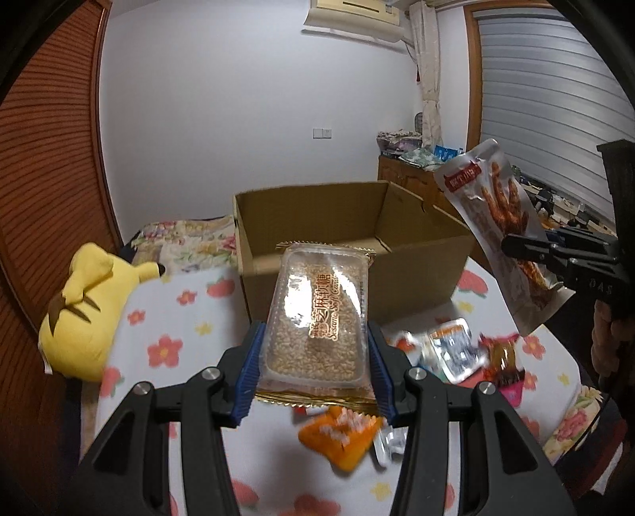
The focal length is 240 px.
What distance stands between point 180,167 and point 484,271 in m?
2.077

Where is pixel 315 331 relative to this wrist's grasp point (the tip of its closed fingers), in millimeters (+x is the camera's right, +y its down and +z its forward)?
(0, -4, -22)

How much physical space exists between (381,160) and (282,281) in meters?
2.329

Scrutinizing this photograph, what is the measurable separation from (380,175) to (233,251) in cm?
174.8

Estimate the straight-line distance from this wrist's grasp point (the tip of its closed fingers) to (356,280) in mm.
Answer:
34

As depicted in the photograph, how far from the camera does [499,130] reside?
1233 mm

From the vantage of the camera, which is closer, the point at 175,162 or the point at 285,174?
the point at 175,162

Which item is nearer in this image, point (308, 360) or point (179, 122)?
point (308, 360)

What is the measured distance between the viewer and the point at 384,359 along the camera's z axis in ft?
0.301

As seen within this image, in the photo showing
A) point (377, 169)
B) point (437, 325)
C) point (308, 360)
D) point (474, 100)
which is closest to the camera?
point (308, 360)

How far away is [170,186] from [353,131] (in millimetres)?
1670

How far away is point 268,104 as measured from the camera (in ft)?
5.355

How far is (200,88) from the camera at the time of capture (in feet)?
4.497

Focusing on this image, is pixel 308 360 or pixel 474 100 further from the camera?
pixel 474 100

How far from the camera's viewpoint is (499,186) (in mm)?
153

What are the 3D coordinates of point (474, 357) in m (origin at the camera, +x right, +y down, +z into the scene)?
(0.195, 0.116, 0.237)

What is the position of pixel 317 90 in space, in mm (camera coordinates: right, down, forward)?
(15, -1442, 1670)

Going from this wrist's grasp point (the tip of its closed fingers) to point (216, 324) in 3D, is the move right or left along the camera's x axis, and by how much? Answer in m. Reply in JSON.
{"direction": "left", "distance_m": 0.135}

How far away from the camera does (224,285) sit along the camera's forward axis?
377mm

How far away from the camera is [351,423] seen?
18.2cm

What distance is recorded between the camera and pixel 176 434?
17.1cm

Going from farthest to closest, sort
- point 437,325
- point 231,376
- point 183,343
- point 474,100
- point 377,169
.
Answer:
point 377,169, point 474,100, point 437,325, point 183,343, point 231,376

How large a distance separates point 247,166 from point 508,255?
202.2cm

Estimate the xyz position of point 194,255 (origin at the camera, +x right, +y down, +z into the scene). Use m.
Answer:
(-0.534, -0.032, 0.982)

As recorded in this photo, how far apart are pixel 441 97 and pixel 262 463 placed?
2.488 metres

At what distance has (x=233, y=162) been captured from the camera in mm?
1804

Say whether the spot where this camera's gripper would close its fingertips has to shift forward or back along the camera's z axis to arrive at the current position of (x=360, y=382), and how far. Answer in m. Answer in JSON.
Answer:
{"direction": "back", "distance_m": 0.036}
